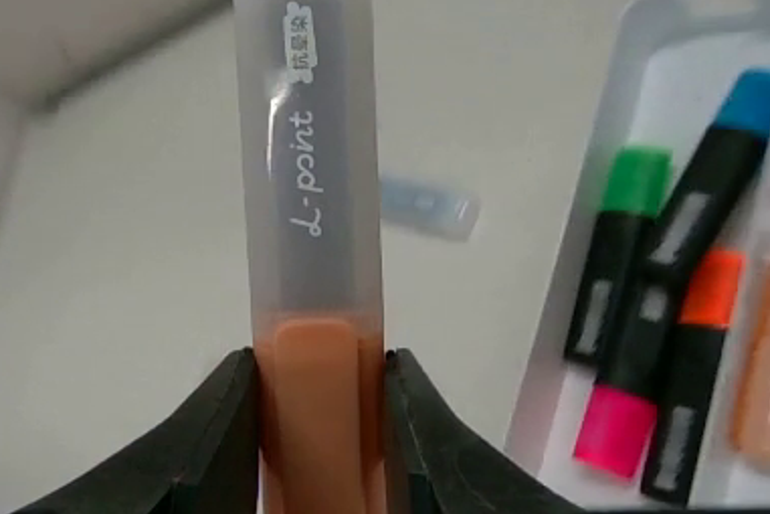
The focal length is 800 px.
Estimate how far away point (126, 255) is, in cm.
65.6
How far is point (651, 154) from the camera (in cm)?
36.3
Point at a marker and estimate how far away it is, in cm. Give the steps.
Position in the image: (639, 168)
Edge pixels: (584, 362), (646, 148)
Apparent span = sqrt((646 - 584)**2 + (362 - 148)**2) = 223 px
Actual span ~ 10.2 cm
Distance = focal length * actual span / apparent span = 800 * 10.2 / 223 = 36.6 cm
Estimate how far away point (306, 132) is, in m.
0.128
